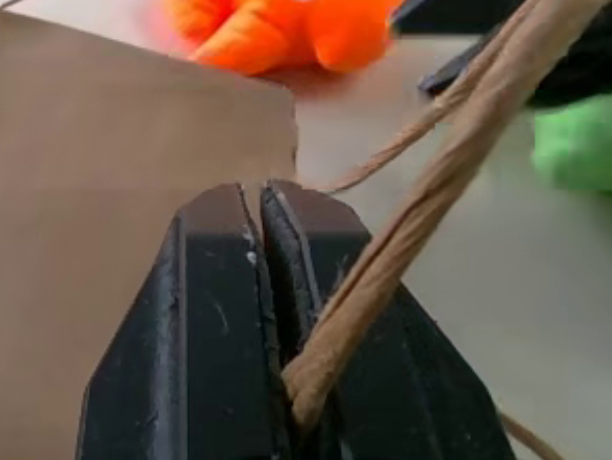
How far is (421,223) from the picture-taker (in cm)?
6.5

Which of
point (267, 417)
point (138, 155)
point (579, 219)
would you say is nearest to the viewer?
point (267, 417)

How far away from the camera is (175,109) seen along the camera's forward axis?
8.03 inches

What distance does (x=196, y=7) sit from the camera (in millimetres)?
312

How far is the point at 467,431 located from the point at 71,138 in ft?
0.480

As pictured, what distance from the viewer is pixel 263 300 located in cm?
7.0

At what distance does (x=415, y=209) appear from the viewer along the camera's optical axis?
6.5 centimetres

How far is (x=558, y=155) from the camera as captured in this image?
27.5 centimetres

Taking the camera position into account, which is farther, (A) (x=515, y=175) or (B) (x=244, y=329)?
(A) (x=515, y=175)

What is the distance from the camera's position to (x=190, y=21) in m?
0.311

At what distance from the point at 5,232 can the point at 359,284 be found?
0.400 ft

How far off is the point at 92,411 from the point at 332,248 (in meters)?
0.024

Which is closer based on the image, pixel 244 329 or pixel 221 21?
pixel 244 329

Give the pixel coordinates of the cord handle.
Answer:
(479, 96)

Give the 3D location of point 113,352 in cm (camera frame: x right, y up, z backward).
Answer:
(-1.6, -1.0, -6.7)

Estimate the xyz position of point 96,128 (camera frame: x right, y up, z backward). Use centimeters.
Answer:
(-5.0, 2.4, -19.2)

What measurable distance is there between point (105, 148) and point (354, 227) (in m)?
0.123

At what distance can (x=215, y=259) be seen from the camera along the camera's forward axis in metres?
0.073
